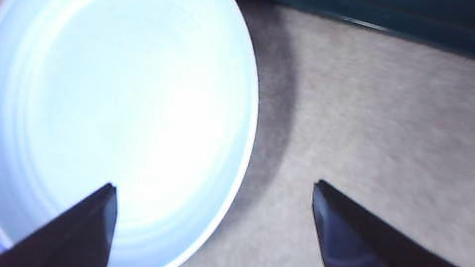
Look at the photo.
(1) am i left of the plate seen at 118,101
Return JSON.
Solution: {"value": false}
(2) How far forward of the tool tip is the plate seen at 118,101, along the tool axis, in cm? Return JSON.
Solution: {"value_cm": 14.8}
